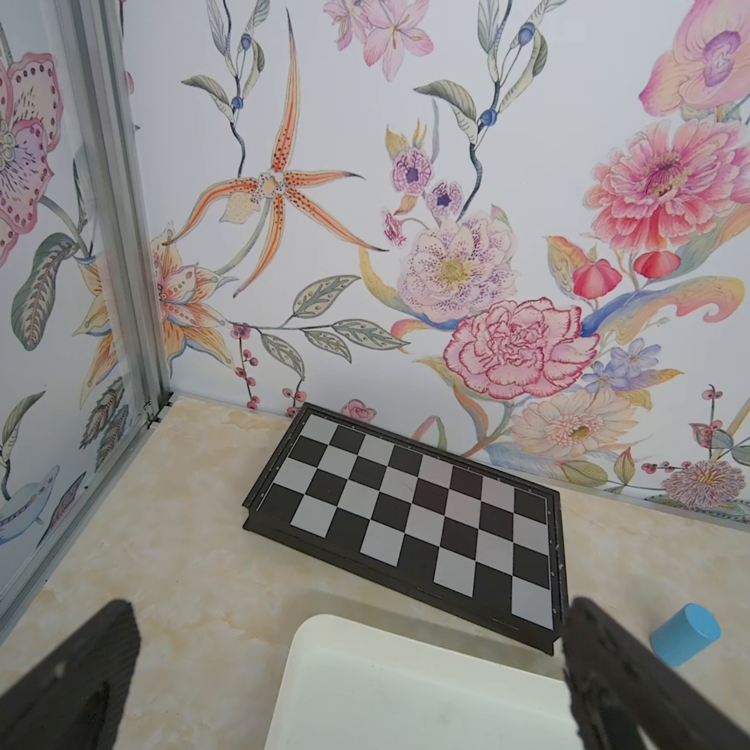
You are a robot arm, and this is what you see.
> Which half, bottom or top, does the small blue cylinder located at (683, 637) occupy after the frame is given a three-quarter turn anticlockwise? Return JSON.
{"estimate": "bottom"}
> After mirroring the image top-to-bottom, is the small blue cylinder located at (683, 637) on the right or left side? Return JSON.
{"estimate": "right"}
